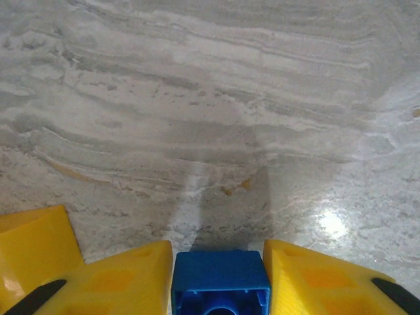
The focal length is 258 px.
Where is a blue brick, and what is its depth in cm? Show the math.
Location: (220, 283)
Edge pixels: (172, 282), (269, 282)
Span in the image = 269 - 172 = 97 px
True span ≈ 3.0 cm
Distance from the camera = focal length · true span / span in the image = 258 · 3.0 / 97 = 8.0 cm
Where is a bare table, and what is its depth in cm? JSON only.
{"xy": [210, 118], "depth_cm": 9.0}
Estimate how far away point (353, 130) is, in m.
0.093
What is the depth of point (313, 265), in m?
0.070
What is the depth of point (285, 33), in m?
0.084
